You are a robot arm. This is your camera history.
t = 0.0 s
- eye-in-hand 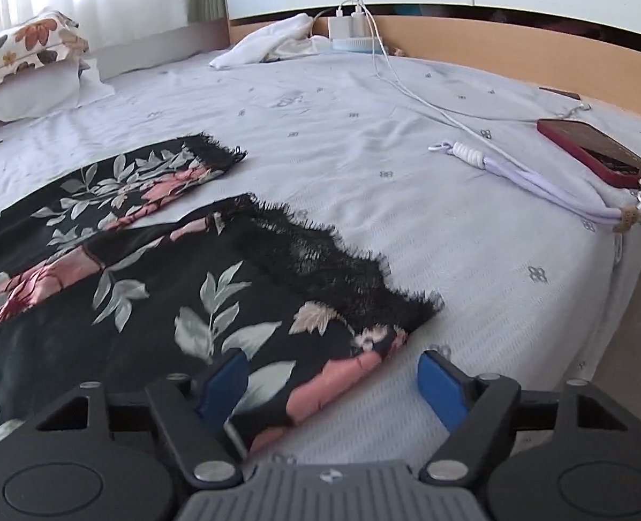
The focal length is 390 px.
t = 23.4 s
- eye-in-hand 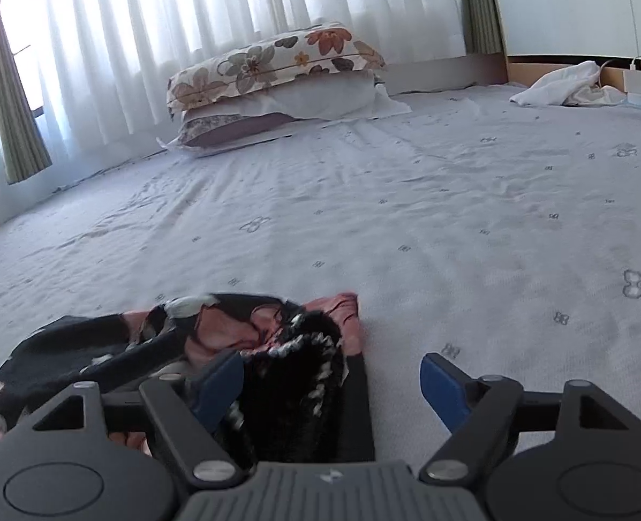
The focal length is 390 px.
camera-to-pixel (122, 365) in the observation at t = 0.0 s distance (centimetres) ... 17.6
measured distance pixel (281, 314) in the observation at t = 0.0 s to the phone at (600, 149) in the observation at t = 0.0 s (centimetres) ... 35.8
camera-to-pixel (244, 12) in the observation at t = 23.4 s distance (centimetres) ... 144.0
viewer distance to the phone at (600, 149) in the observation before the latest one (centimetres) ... 32.4
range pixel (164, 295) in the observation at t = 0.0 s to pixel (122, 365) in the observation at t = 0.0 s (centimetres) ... 5.4
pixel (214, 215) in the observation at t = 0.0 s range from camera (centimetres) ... 27.3
